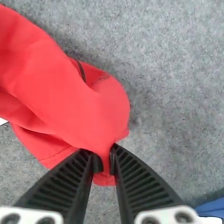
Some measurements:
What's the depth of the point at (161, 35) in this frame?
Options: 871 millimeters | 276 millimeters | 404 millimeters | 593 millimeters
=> 276 millimeters
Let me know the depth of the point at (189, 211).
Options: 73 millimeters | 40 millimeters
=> 73 millimeters
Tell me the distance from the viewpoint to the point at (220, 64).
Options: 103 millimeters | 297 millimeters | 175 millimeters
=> 297 millimeters
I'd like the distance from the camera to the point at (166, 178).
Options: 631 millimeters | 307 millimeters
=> 307 millimeters
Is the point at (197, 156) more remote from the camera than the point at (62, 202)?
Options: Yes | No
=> Yes
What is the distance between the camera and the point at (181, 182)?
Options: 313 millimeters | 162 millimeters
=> 313 millimeters
